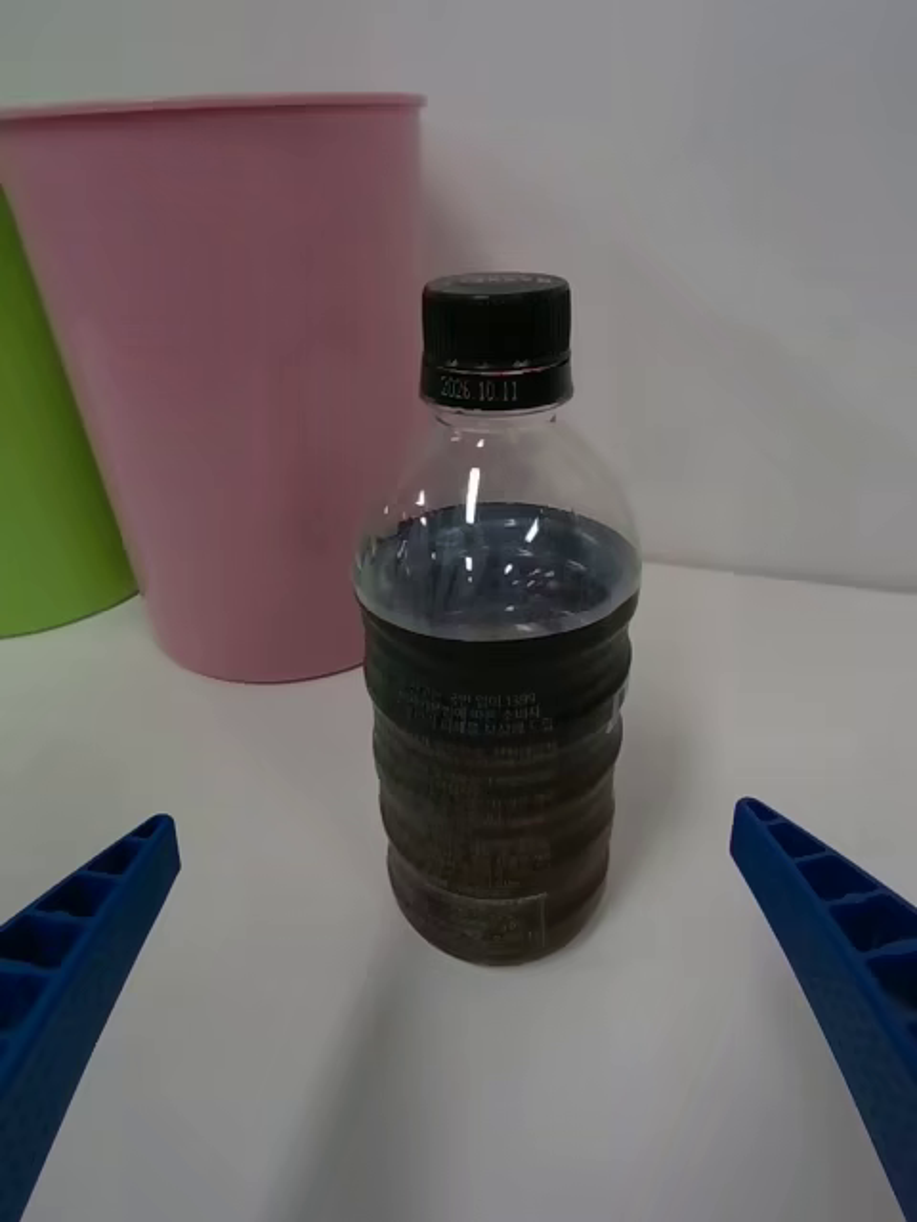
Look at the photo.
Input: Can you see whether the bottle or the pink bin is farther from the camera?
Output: The pink bin
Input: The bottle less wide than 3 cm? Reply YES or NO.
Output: NO
